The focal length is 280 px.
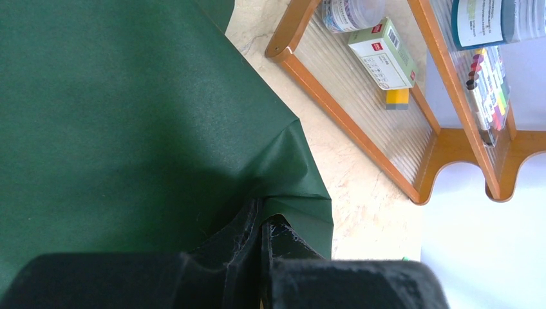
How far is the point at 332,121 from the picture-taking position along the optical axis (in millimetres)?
418

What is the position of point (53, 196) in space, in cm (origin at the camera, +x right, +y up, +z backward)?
(-11.0, -1.9, -13.4)

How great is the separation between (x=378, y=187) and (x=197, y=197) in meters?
0.452

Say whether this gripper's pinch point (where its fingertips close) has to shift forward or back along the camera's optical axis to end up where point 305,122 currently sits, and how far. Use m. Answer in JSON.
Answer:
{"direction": "forward", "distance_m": 0.233}

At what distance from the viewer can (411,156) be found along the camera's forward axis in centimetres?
59.5

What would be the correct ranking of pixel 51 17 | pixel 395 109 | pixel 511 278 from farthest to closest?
1. pixel 511 278
2. pixel 395 109
3. pixel 51 17

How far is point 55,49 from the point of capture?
0.408 feet

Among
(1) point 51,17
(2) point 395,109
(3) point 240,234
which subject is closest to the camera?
(3) point 240,234

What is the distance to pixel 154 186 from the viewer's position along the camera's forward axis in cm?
14.7

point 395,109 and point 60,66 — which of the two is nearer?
point 60,66

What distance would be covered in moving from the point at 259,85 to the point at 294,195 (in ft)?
0.196

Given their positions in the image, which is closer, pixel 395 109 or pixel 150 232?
pixel 150 232

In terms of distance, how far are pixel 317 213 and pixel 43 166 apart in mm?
137

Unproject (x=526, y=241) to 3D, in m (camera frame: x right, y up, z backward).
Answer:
(0.522, -0.176, -0.574)

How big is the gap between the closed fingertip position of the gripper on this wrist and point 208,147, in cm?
4.1

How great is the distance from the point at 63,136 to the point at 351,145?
15.68 inches

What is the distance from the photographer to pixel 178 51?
0.434 ft

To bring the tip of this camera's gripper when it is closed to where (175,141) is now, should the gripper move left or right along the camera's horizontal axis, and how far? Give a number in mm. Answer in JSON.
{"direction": "left", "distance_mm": 45}

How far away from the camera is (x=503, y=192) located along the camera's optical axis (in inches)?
20.12

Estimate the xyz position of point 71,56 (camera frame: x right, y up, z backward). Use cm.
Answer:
(-9.5, 4.6, -12.6)

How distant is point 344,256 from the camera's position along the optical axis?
48.3 centimetres

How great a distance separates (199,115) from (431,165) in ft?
2.044

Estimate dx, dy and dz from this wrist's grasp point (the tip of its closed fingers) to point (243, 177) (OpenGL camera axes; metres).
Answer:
(-0.011, 0.013, -0.001)

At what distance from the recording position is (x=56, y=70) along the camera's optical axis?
12.6 centimetres

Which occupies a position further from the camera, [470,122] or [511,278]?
[511,278]

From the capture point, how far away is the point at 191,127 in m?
0.141

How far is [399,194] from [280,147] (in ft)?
1.713
